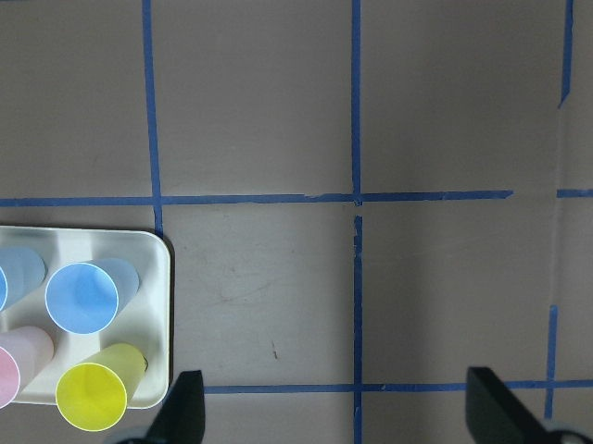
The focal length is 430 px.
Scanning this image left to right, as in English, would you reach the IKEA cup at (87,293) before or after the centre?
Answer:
before
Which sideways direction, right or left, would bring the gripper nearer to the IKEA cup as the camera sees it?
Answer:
left
